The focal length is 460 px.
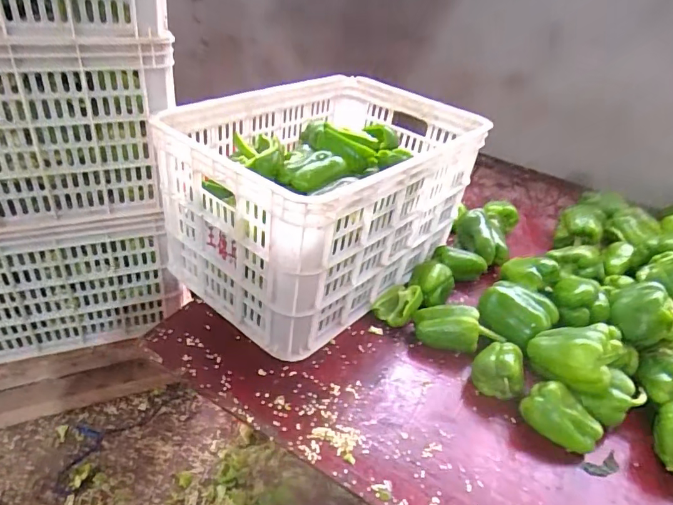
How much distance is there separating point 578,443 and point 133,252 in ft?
2.54

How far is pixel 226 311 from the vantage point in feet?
2.52

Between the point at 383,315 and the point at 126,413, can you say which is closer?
the point at 383,315

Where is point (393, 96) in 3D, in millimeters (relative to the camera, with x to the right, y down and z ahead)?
(114, -318, 960)

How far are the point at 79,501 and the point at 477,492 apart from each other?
71.3 centimetres

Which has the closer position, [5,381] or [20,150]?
[20,150]

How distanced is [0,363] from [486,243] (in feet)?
3.20

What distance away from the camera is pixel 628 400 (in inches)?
26.50

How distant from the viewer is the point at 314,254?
0.60 m

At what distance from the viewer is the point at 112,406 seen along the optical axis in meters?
0.98

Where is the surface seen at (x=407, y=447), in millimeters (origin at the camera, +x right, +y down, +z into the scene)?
(94, 259, 622)

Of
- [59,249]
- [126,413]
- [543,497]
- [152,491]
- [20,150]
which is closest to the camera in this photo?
[543,497]

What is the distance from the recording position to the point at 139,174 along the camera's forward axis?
2.531ft

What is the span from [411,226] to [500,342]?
231 mm

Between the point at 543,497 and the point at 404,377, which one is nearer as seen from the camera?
the point at 543,497

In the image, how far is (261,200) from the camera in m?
0.58

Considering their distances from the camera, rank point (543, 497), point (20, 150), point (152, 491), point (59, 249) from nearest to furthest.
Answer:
1. point (543, 497)
2. point (20, 150)
3. point (59, 249)
4. point (152, 491)

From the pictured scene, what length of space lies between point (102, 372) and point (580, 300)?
943 millimetres

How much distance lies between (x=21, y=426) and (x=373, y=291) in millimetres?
774

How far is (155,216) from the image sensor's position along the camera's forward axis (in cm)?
81.4

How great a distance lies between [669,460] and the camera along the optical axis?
0.65 meters

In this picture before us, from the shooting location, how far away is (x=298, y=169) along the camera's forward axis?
68.3 cm

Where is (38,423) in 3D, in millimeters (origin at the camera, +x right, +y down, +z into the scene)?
(-621, 356, 930)
